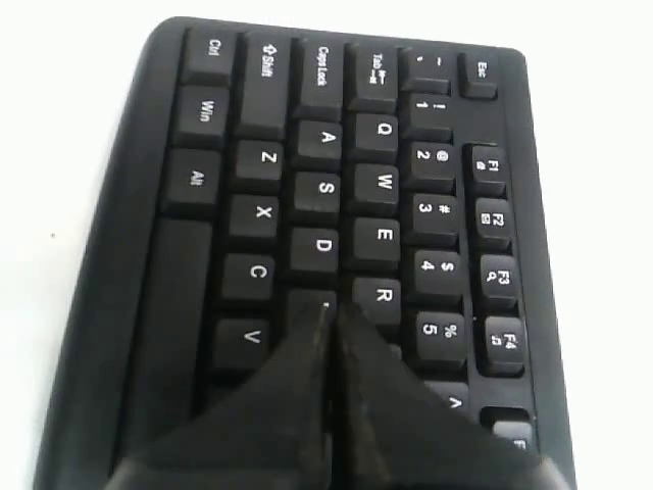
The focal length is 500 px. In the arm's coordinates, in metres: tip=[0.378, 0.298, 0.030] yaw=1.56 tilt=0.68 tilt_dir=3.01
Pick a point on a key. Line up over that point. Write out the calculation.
Key: at (202, 106)
Where the gripper would land: (321, 369)
Gap right in the picture ≈ -0.041 m
Gap up in the picture ≈ 0.082 m
Picture right, in the arm's axes = (cos(yaw), sin(yaw)) = (cos(1.56), sin(1.56)) = (0.011, 1.000)
Picture up, in the arm's axes = (-sin(yaw), cos(yaw)) = (-1.000, 0.011)
Move = gap right × picture right + gap up × picture up = -0.041 × (0.011, 1.000) + 0.082 × (-1.000, 0.011) = (-0.082, -0.040) m
Goal = tip + move = (0.378, 0.298) + (-0.082, -0.040) = (0.296, 0.258) m
Distance to move = √((-0.082)² + (-0.040)²) = 0.091 m
Lined up before the move (within 0.02 m)? 0.091 ≥ 0.02, so no
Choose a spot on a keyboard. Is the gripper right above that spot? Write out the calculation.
Keyboard: at (296, 167)
Where the gripper would land: (321, 369)
Gap right in the picture ≈ -0.010 m
Gap up in the picture ≈ 0.063 m
Picture right, in the arm's axes = (cos(yaw), sin(yaw)) = (cos(1.56), sin(1.56)) = (0.011, 1.000)
Picture up, in the arm's axes = (-sin(yaw), cos(yaw)) = (-1.000, 0.011)
Move = gap right × picture right + gap up × picture up = -0.010 × (0.011, 1.000) + 0.063 × (-1.000, 0.011) = (-0.063, -0.009) m
Goal = tip + move = (0.378, 0.298) + (-0.063, -0.009) = (0.315, 0.289) m
Distance to move = √((-0.063)² + (-0.009)²) = 0.064 m
Lined up (within 0.02 m)? 0.064 ≥ 0.02, so no
